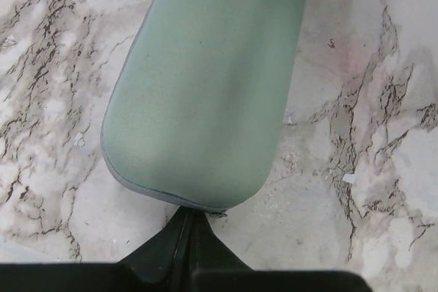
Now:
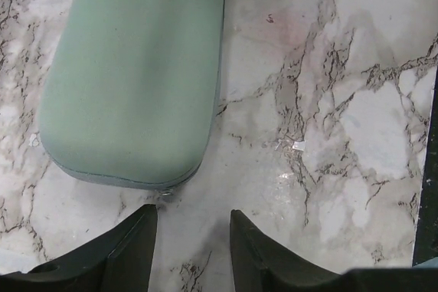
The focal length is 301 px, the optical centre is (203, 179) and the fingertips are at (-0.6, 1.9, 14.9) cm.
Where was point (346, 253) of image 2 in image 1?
out of view
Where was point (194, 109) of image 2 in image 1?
[265, 135]
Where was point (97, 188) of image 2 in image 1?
[143, 199]
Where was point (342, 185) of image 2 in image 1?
[388, 223]
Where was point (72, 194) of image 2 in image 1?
[115, 201]
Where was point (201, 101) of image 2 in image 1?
[272, 127]
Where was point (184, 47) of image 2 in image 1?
[262, 69]
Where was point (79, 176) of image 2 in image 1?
[135, 189]
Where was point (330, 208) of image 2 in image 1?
[374, 246]
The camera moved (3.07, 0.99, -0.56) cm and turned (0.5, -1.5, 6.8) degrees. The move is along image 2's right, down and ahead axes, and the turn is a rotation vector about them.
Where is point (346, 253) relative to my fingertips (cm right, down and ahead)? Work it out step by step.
In image 1: out of view, so can't triangulate
Estimated depth ≈ 15.8 cm
Right of the camera = (x - centre x) * depth / focal length = (346 - 203) * 15.8 / 301 = 7.5 cm
Down from the camera = (y - centre y) * depth / focal length = (253 - 179) * 15.8 / 301 = 3.9 cm
From the fingertips = (right, down, depth) - fingertips = (7.5, 3.9, 15.8) - (-0.6, 1.9, 14.9) = (8.1, 2.0, 0.9) cm
If I closed now, would that point be between the fingertips? no
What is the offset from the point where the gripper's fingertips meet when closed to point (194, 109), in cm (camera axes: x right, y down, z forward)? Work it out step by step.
In image 1: (265, 135)
Lens distortion: small
With the camera's turn undone = (265, 135) rotated by (-0.5, 1.5, -6.8) degrees = (268, 130)
Disparity in x = 268 - 194 = 74 px
Pixels from centre = 268 - 203 = 65 px
Depth = (focal length * move right - pixels from centre * move ahead) / disparity = (301 * 3.07 - 65 * (-0.56)) / 74 = (924.07 - (-36.4)) / 74 = 960.47 / 74 = 13.0 cm
Right of the camera = (x - centre x) * depth / focal length = (194 - 203) * 13.0 / 301 = -0.4 cm
Down from the camera = (y - centre y) * depth / focal length = (109 - 179) * 13.0 / 301 = -3.0 cm
From the fingertips = (right, down, depth) - fingertips = (-0.4, -3.0, 13.0) - (-0.6, 1.9, 14.9) = (0.2, -4.9, -1.9) cm
If I closed now, would that point be between the fingertips? no
